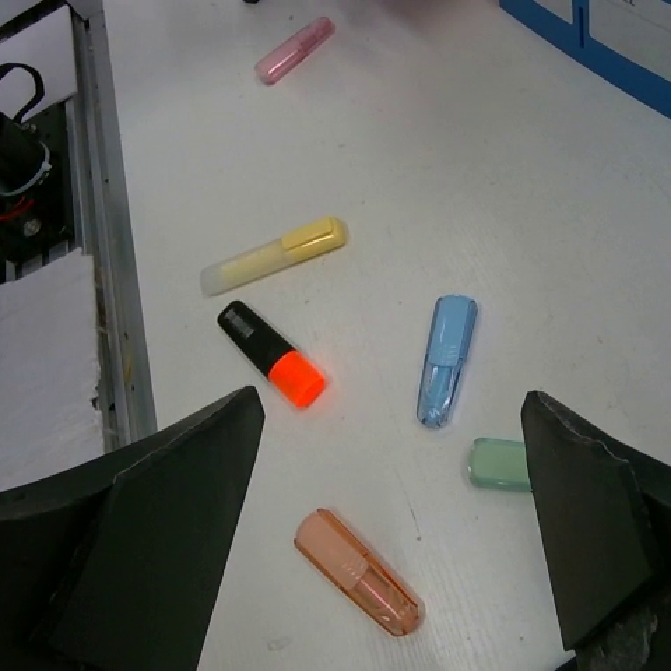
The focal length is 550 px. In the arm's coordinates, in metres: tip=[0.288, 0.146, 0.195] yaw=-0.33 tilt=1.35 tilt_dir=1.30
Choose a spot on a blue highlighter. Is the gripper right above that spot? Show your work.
Blue highlighter: at (456, 313)
Spot straight below the gripper: (484, 511)
Gap right in the picture ≈ -0.010 m
Gap up in the picture ≈ 0.118 m
Picture right, in the arm's axes = (cos(yaw), sin(yaw)) = (cos(-0.33), sin(-0.33)) = (0.946, -0.324)
Picture up, in the arm's axes = (-sin(yaw), cos(yaw)) = (0.324, 0.946)
Move = gap right * picture right + gap up * picture up = -0.010 * (0.946, -0.324) + 0.118 * (0.324, 0.946) = (0.029, 0.115) m
New position = tip + move = (0.288, 0.146) + (0.029, 0.115) = (0.317, 0.261) m
Length of the move = sqrt(0.029^2 + 0.115^2) = 0.119 m
Lined up (within 0.02 m)? 0.119 >= 0.02, so no
